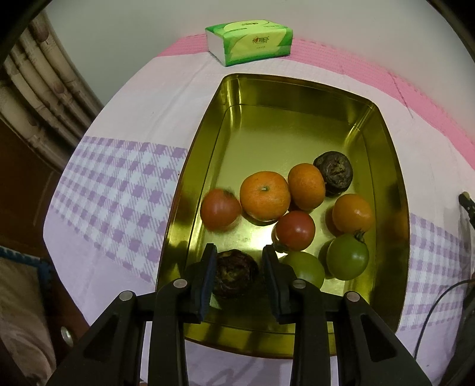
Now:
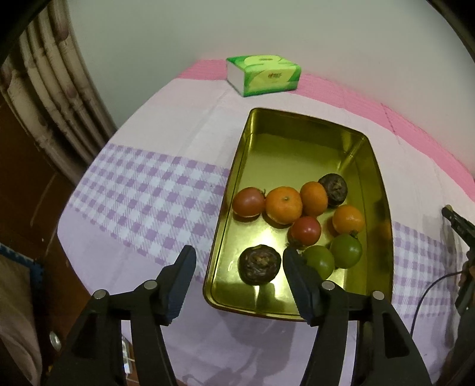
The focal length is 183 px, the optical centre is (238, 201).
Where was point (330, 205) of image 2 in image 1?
[331, 193]
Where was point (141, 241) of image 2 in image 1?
[109, 243]
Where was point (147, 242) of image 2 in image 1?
[115, 244]
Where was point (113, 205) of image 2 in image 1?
[85, 203]
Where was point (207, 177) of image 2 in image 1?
[176, 163]
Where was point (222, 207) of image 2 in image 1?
[174, 207]
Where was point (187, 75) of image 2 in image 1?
[167, 53]
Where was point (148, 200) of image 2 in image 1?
[116, 196]
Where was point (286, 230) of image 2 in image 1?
[269, 228]
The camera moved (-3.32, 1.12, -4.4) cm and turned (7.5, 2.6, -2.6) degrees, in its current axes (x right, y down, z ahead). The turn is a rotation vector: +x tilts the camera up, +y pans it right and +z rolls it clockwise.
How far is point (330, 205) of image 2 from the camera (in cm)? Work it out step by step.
Match in image 1: (331, 193)
Lens distortion: too large to triangulate
Depth ≈ 20.3 cm
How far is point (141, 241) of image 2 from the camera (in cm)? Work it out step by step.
Match in image 1: (109, 243)
Lens distortion: too large to triangulate
Depth ≈ 18.4 cm
